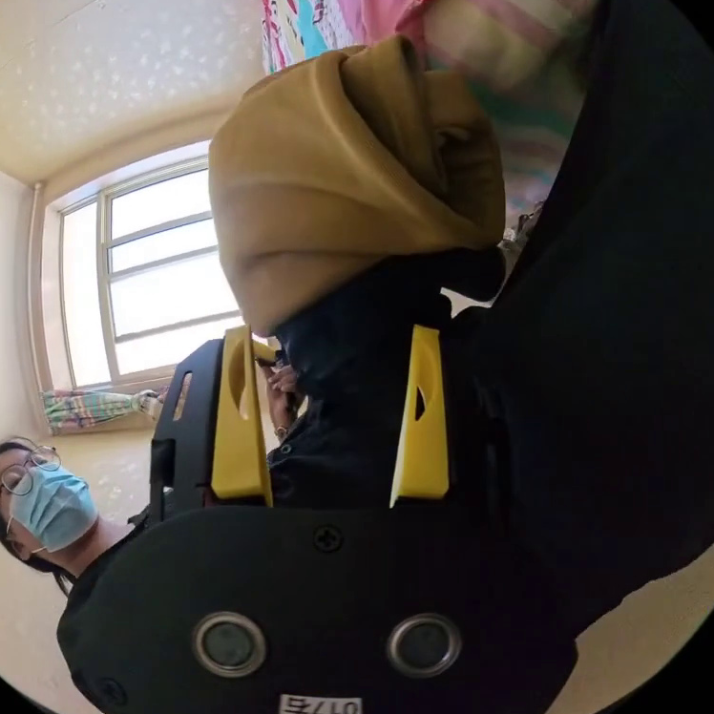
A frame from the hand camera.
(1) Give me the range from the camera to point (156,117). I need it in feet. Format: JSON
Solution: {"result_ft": 3.7}
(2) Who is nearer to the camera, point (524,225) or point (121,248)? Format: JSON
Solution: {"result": "point (524,225)"}
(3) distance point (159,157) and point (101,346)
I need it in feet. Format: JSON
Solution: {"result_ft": 5.4}
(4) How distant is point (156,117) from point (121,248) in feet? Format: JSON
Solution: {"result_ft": 3.6}
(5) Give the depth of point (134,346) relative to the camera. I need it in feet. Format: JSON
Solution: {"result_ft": 5.4}
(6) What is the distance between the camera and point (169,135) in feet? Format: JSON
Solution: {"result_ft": 4.2}
